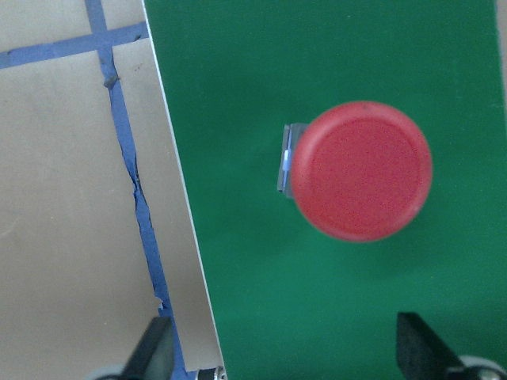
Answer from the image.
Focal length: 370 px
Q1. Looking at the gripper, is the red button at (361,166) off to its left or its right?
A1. It's right for the red button at (361,166).

